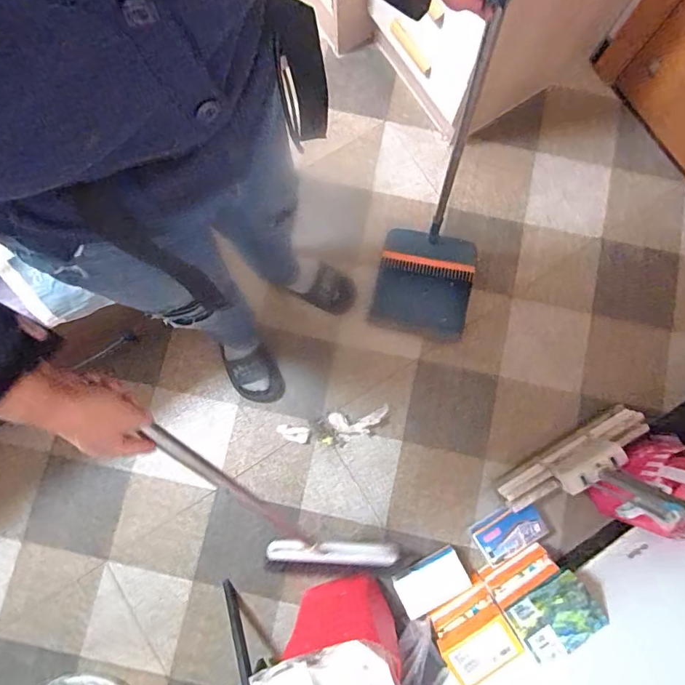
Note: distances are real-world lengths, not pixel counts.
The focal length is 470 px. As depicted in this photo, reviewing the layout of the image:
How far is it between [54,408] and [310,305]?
84.2 cm

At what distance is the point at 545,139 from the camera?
51.82 inches

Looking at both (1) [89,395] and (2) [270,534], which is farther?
(2) [270,534]

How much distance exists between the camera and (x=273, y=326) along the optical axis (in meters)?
1.235

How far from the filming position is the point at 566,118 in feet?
4.611

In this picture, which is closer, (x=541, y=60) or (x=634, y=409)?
(x=634, y=409)

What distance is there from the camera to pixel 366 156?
1.363 metres

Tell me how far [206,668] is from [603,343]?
1255mm

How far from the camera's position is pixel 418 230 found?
126.8 cm

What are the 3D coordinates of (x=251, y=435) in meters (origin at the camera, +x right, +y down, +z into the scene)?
(-0.231, 0.234, 1.210)

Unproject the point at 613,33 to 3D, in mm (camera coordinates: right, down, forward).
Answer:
(711, -812, 1194)

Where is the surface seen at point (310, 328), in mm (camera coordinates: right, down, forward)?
(-83, -38, 1225)

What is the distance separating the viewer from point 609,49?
124.3cm

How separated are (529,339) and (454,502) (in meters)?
0.485

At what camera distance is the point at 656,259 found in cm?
127.2

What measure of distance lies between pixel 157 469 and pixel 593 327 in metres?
1.188

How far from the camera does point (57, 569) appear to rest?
117.1 centimetres

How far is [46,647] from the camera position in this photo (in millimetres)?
1135

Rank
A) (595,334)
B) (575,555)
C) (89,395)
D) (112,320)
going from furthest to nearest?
1. (595,334)
2. (575,555)
3. (112,320)
4. (89,395)

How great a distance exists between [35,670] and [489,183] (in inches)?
65.03

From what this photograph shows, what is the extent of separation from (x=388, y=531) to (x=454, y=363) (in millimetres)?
449

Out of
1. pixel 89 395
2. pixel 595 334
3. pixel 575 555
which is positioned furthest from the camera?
pixel 595 334

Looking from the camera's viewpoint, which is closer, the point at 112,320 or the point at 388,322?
the point at 112,320
